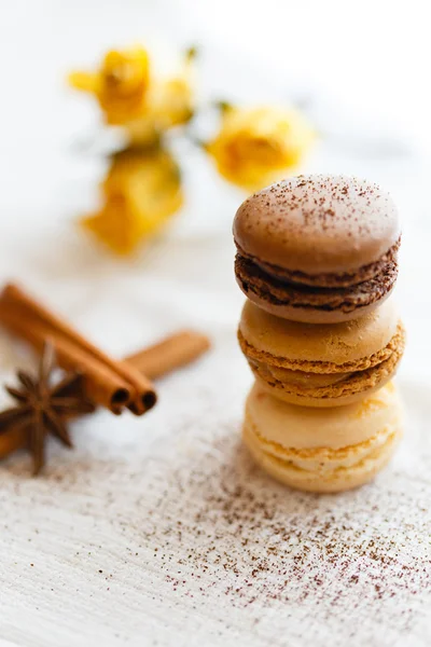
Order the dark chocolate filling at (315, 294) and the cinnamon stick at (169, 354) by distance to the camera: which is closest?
The dark chocolate filling.
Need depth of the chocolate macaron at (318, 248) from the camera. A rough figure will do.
325 mm.
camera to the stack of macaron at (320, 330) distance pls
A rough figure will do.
348 mm.
